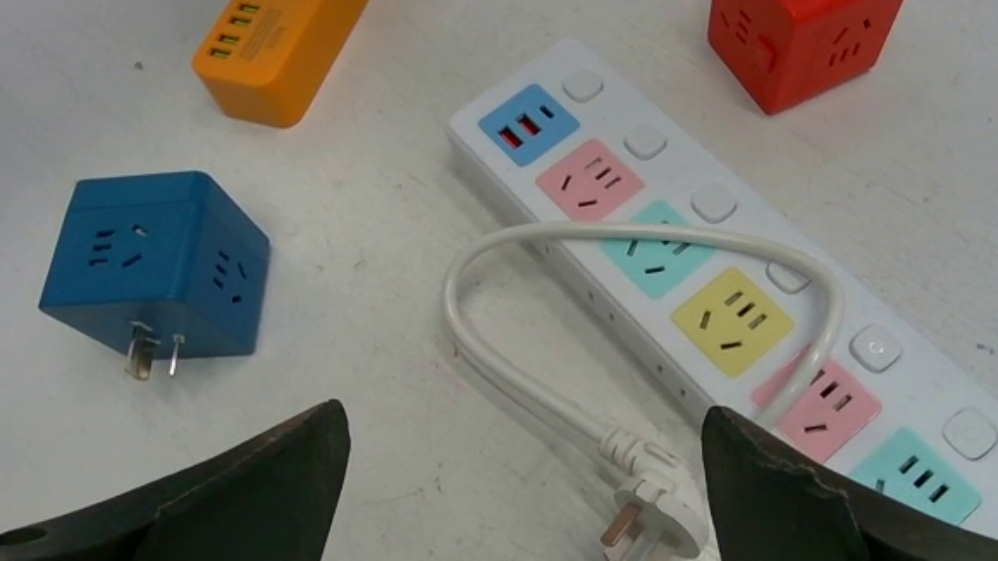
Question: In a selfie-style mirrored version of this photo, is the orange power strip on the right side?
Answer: yes

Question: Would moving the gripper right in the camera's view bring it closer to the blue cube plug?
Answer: no

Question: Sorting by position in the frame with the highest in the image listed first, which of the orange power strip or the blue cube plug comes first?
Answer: the orange power strip

